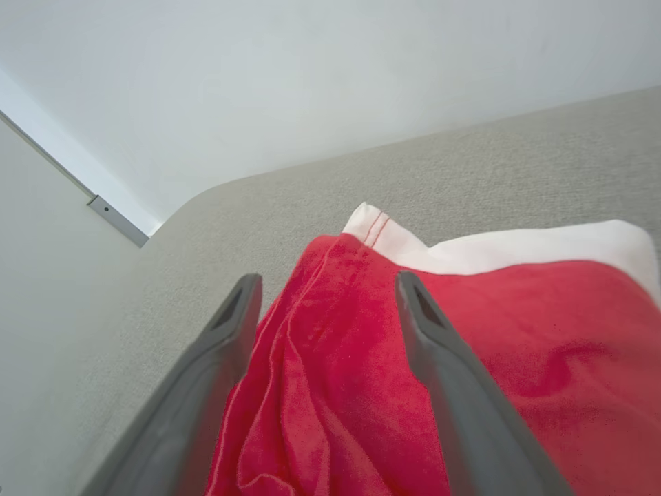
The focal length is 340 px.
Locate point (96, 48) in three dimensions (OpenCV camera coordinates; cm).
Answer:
(-43.5, -37.0, 65.0)

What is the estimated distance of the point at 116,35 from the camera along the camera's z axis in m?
0.61

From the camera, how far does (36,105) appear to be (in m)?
0.78

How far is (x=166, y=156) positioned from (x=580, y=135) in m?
0.78

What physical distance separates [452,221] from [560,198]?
0.222 ft

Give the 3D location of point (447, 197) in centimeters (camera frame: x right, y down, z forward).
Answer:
(9.4, -4.0, 27.0)

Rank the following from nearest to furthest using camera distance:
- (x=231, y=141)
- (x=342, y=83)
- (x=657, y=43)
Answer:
(x=657, y=43) < (x=342, y=83) < (x=231, y=141)

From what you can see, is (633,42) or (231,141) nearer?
(633,42)

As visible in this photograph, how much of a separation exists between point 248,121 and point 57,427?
52.6 cm

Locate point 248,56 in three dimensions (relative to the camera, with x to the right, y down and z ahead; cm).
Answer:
(-12.5, -29.4, 54.2)

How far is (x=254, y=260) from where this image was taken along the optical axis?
36.2 centimetres

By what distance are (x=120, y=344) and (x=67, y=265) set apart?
2.099ft

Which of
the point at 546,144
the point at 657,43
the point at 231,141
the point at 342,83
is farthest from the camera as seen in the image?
the point at 231,141

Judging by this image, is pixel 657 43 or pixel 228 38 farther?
pixel 228 38

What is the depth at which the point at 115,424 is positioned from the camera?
287mm

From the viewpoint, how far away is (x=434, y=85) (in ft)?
1.50

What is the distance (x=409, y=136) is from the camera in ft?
1.70

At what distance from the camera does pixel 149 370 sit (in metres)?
0.31

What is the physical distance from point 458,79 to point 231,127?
1.338ft

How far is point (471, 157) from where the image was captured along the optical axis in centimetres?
30.0

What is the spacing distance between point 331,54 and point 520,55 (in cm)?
24.1

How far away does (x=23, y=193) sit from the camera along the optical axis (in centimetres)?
81.8

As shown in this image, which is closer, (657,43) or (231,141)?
(657,43)
